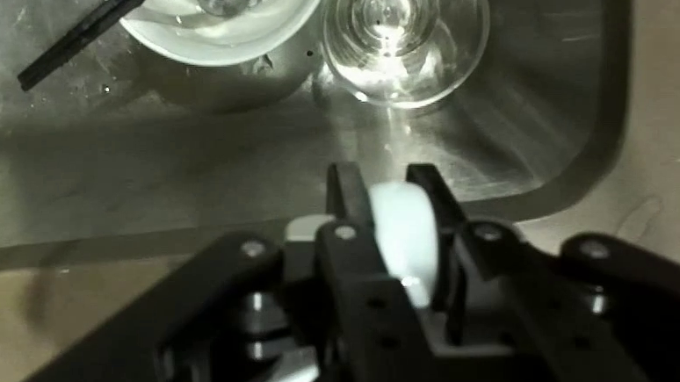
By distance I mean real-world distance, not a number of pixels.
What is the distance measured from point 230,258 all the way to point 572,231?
0.422 ft

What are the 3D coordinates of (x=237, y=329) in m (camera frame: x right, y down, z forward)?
(-0.019, 0.026, 0.119)

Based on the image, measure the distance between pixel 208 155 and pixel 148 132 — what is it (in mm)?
63

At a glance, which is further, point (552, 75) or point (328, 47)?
point (328, 47)

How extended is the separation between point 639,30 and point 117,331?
0.16m

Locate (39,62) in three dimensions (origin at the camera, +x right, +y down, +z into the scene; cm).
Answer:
(-13.9, -5.9, 28.1)

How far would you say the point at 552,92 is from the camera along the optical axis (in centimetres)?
24.2

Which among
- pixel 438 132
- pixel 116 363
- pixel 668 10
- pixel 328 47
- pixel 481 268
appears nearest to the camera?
pixel 116 363

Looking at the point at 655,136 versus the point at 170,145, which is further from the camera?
the point at 170,145

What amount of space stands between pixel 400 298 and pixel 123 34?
31.1 centimetres

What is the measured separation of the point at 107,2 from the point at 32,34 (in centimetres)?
11.5

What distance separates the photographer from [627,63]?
192mm

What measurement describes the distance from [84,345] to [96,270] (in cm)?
12.4

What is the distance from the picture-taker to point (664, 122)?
19.6cm

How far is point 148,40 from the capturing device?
28.4cm

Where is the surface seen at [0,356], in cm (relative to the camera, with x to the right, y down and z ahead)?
(-11.9, 5.9, 22.0)

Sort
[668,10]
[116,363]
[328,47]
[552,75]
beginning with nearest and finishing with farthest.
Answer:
1. [116,363]
2. [668,10]
3. [552,75]
4. [328,47]

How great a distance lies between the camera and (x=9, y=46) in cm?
35.9

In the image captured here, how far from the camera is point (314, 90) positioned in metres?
0.37

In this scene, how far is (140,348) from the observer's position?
0.09m

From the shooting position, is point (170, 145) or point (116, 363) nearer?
point (116, 363)

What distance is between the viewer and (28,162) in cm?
33.1

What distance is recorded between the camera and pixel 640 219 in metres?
0.21
